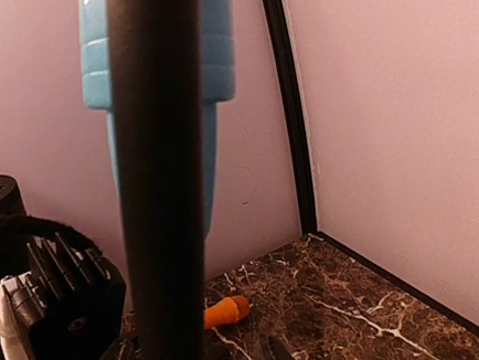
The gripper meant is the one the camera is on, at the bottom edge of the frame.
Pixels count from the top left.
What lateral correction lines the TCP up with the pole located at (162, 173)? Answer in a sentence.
Laterally, the pole located at (162, 173) lies away from the gripper tips by 0.5 cm to the left.

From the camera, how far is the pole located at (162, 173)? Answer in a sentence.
From where the picture was taken, the pole located at (162, 173) is about 5.2 cm away.

